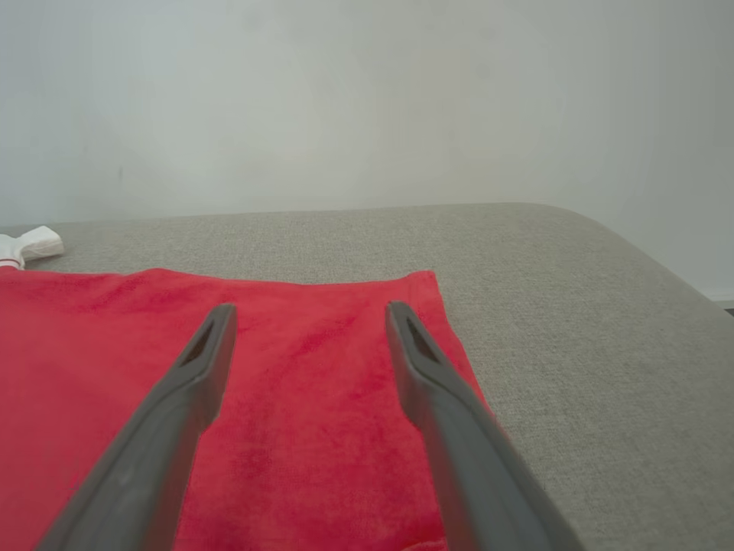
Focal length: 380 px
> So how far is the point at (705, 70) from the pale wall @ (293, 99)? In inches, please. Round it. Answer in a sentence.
The real-world distance between the point at (705, 70) and the pale wall @ (293, 99) is approximately 19 inches.
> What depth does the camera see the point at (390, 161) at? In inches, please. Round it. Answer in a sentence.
Looking through the camera, the point at (390, 161) is about 20 inches away.
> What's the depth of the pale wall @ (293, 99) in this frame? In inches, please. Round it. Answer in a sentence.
The distance from the camera to the pale wall @ (293, 99) comes out to 17 inches.
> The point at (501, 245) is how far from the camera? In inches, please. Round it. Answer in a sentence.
The distance from the camera to the point at (501, 245) comes out to 12 inches.
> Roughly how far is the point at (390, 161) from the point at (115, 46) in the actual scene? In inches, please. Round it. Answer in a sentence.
The distance separating the point at (390, 161) and the point at (115, 46) is roughly 14 inches.
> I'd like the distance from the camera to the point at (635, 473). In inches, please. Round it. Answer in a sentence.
The point at (635, 473) lies at roughly 7 inches from the camera.
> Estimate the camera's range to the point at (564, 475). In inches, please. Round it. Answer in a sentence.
Looking through the camera, the point at (564, 475) is about 6 inches away.
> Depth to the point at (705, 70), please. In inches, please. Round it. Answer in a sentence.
Seen from the camera, the point at (705, 70) lies at a depth of 18 inches.
